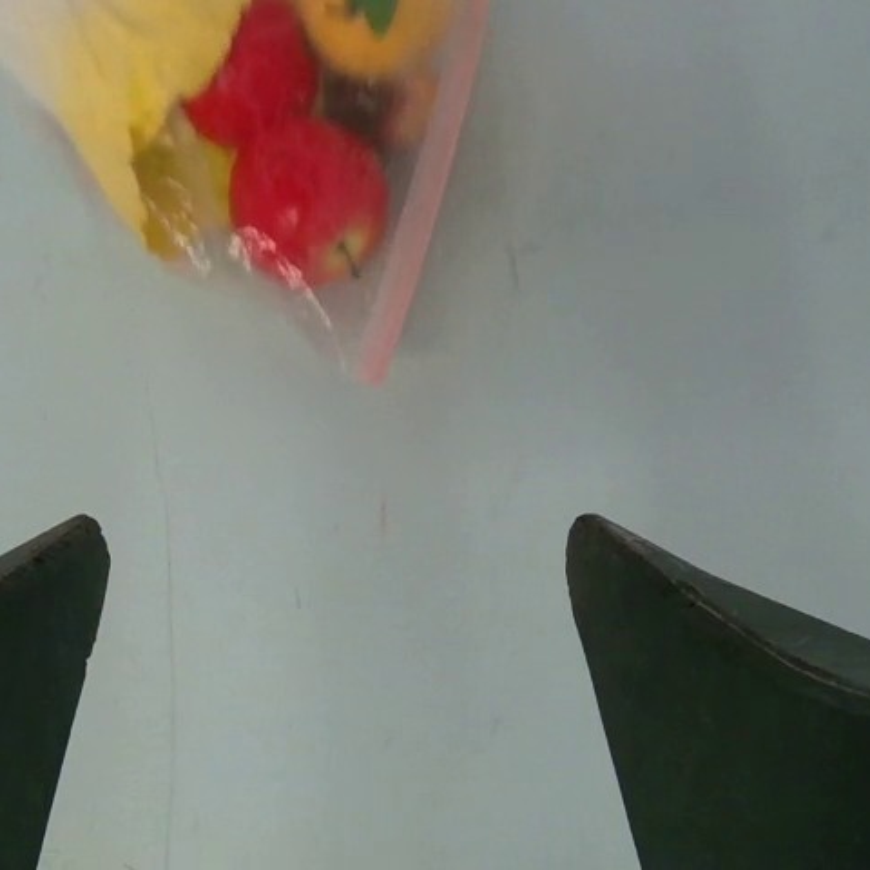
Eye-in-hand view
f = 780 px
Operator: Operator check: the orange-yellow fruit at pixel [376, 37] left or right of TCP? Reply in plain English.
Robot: The lateral correction needed for the orange-yellow fruit at pixel [376, 37] is to the right.
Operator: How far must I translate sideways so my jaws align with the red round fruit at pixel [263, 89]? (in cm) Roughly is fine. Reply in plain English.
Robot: The lateral move that lines the hand up with the red round fruit at pixel [263, 89] is 3 centimetres left.
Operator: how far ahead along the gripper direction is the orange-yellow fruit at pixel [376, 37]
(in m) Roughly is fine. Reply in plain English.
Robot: Counting only the direction the gripper points, the orange-yellow fruit at pixel [376, 37] is ahead of the jaw tips by 0.29 metres.
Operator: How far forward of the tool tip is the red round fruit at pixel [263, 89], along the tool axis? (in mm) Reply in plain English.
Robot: Depth-wise, along the approach, the red round fruit at pixel [263, 89] lies in front of the fingers by 276 millimetres.
